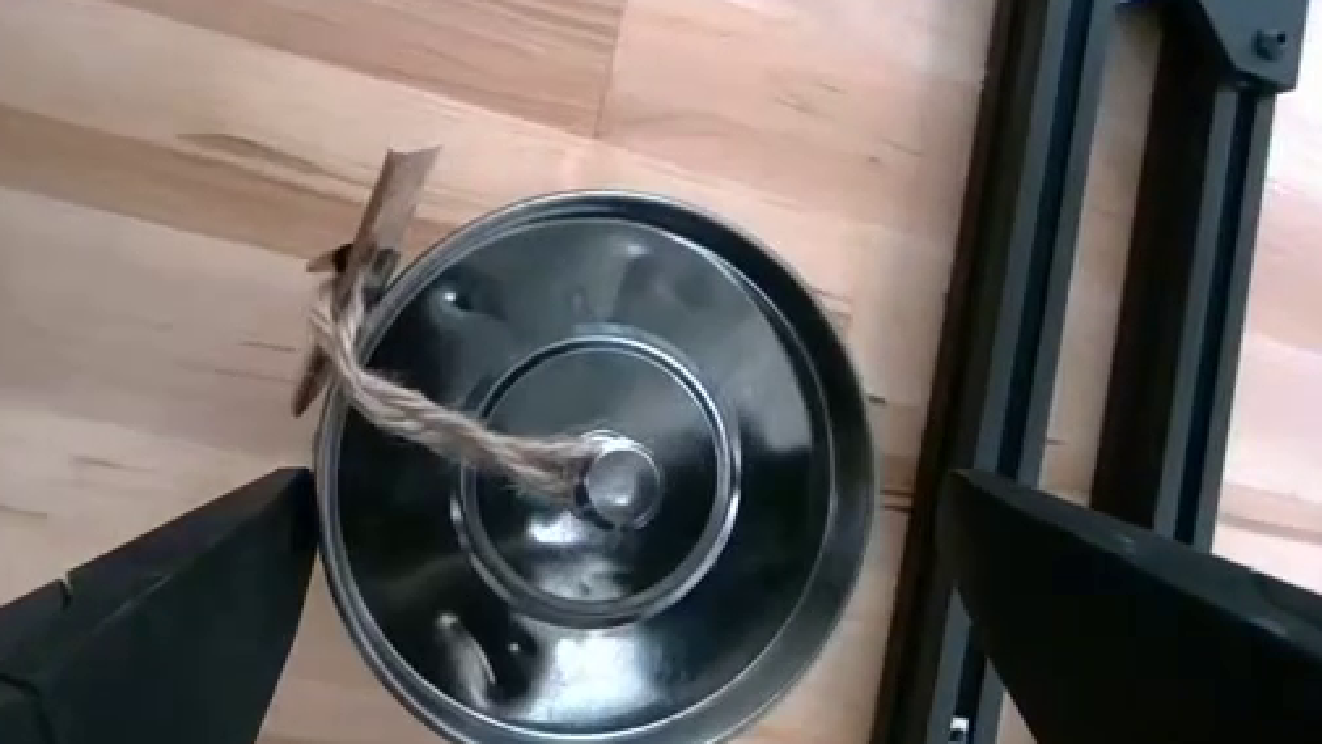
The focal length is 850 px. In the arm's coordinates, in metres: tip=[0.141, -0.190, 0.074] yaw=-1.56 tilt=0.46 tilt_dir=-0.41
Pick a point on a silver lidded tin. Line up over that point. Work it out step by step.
Silver lidded tin: at (598, 480)
Where the gripper would land: (629, 491)
Offset right in the picture ≈ -0.005 m
Offset up in the picture ≈ 0.001 m
Picture right, in the arm's axes = (cos(yaw), sin(yaw)) = (cos(-1.56), sin(-1.56)) = (0.011, -1.000)
Picture up, in the arm's axes = (-sin(yaw), cos(yaw)) = (1.000, 0.011)
Move = offset right × picture right + offset up × picture up = -0.005 × (0.011, -1.000) + 0.001 × (1.000, 0.011) = (0.001, 0.005) m
Goal = tip + move = (0.141, -0.190) + (0.001, 0.005) = (0.142, -0.185) m
Distance to move = √(0.001² + 0.005²) = 0.005 m
Lined up to begin with (within 0.02 m)? 0.005 < 0.02, so yes
